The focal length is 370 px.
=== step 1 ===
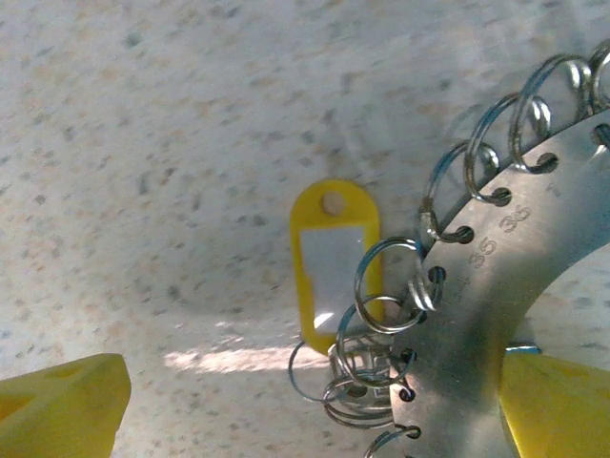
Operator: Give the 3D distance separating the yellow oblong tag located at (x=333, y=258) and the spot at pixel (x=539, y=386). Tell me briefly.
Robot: Close to 5.3 centimeters.
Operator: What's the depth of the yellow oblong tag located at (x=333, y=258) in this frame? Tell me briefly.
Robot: Roughly 9.7 centimeters from the viewpoint.
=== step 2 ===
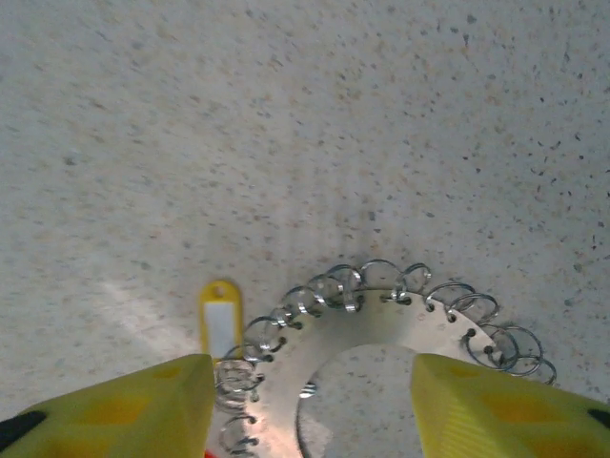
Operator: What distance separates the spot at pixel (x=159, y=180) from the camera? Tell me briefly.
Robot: About 19.9 centimeters from the camera.
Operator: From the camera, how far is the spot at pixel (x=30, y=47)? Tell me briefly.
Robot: The spot at pixel (x=30, y=47) sits about 20.5 centimeters away.
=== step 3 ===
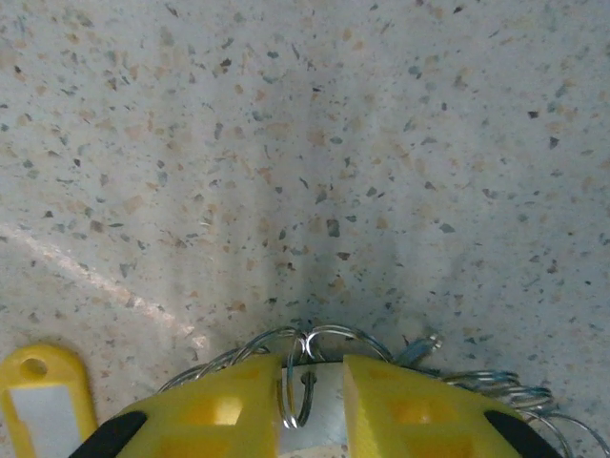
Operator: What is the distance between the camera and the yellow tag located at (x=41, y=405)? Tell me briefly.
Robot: Looks like 10.5 centimeters.
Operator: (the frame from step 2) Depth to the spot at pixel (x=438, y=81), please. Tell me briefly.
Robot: Somewhere near 18.1 centimeters.
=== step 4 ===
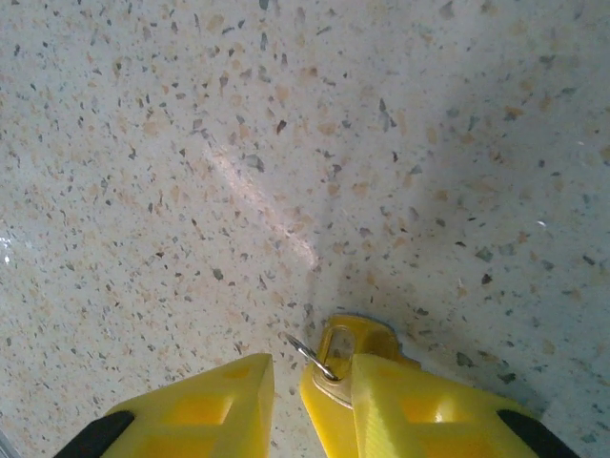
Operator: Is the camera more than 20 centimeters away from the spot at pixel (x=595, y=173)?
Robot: no
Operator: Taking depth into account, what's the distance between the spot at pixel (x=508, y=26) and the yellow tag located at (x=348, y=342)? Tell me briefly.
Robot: roughly 7.8 centimeters
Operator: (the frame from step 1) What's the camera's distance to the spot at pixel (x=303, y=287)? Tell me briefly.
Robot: It's 10.0 centimeters away.
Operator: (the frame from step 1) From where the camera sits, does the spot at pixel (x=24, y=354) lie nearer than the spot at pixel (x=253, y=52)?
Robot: no
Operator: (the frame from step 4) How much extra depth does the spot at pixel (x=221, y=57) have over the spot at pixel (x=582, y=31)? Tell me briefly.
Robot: It's 3.0 centimeters deeper.
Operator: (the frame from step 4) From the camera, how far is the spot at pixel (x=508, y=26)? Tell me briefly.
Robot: 6.9 centimeters from the camera.
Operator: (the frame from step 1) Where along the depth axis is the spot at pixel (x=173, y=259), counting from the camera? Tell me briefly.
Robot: It's 10.6 centimeters away.
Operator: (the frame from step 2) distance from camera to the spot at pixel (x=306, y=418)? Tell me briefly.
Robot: Maybe 19.4 centimeters.
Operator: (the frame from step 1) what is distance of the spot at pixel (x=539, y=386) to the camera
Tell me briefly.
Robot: I'd estimate 7.7 centimeters.
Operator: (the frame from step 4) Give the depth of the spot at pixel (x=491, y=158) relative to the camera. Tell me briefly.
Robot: About 7.5 centimeters from the camera.
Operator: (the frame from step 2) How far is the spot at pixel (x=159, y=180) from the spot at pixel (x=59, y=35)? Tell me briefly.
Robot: Roughly 9.9 centimeters.
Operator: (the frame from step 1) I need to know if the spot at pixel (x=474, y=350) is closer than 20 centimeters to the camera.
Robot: yes
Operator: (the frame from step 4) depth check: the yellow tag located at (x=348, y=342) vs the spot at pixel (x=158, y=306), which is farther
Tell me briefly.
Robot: The spot at pixel (x=158, y=306), I'd say.
